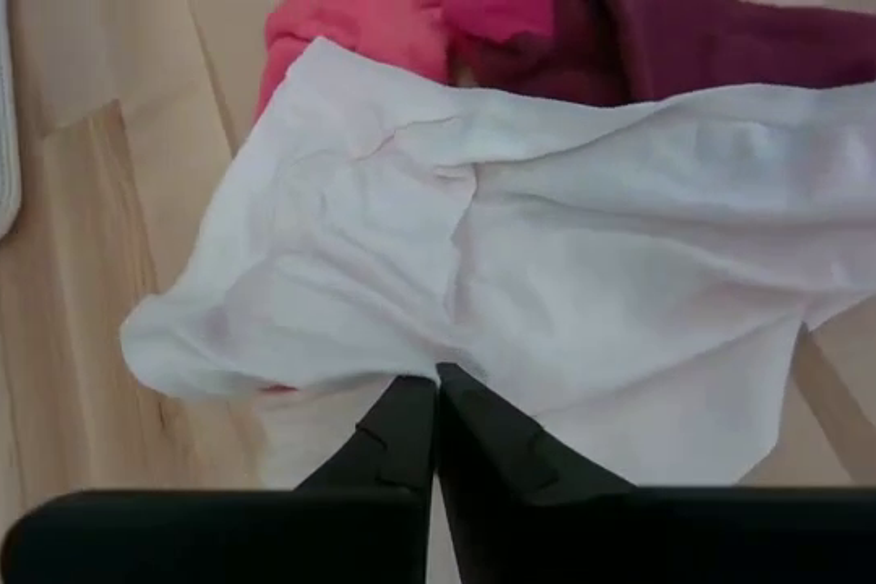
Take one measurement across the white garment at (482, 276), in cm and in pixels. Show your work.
Physical size ~ 19.3 cm
Endpoints: (193, 256), (858, 303)
Size in pixels = sqrt((858 - 193)**2 + (303 - 256)**2) = 667 px
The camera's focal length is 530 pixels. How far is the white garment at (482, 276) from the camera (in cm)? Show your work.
Distance = focal length * physical size / size in pixels = 530 * 19.3 / 667 = 15.3 cm
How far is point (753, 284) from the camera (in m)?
0.134
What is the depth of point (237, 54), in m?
0.211
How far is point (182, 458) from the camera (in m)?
0.182
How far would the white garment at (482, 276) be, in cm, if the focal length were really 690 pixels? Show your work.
Distance = focal length * physical size / size in pixels = 690 * 19.3 / 667 = 20.0 cm
